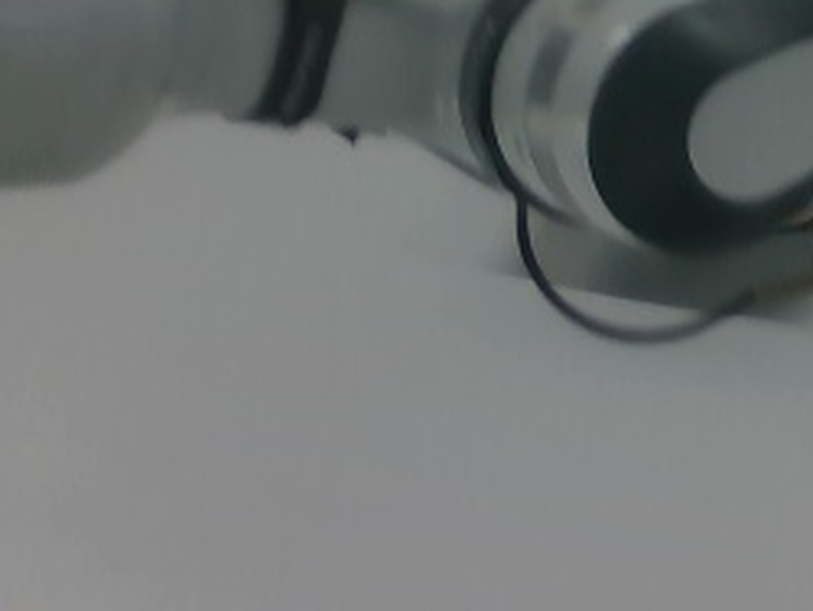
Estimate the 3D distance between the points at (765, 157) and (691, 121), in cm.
3.0
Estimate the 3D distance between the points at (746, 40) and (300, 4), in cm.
15.7
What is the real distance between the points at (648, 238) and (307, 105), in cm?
13.3
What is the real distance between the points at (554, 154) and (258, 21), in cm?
11.0
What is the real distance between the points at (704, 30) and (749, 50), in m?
0.016
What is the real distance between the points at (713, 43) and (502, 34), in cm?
9.3
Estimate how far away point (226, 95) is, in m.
0.657
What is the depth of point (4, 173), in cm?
52.7
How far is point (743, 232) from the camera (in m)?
0.643
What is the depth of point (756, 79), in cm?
62.2
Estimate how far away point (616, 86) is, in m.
0.618
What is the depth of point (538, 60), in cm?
65.2
